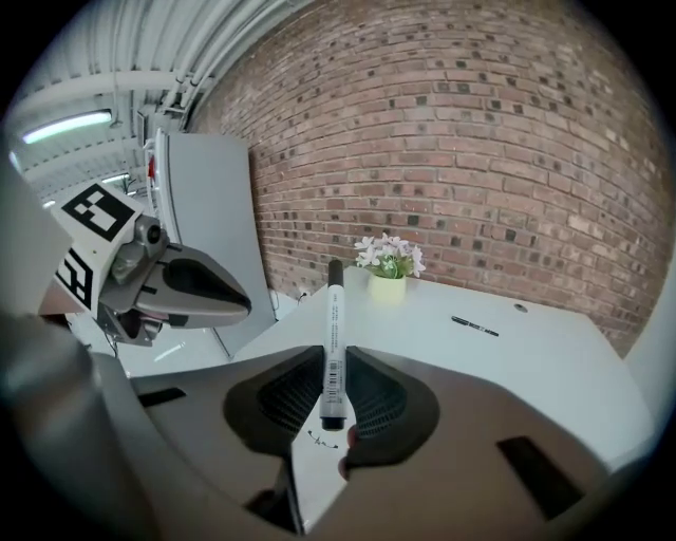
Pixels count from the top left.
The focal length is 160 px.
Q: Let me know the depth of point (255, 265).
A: 112.5 centimetres
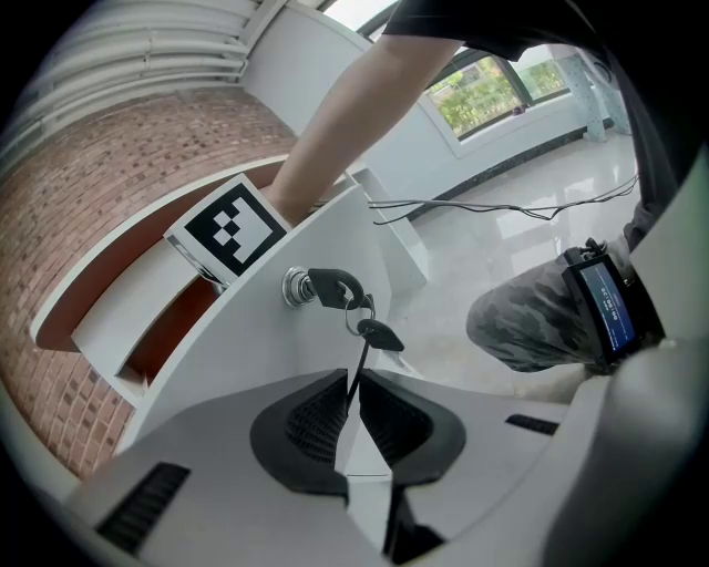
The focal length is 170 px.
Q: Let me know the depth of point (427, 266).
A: 95.4 centimetres
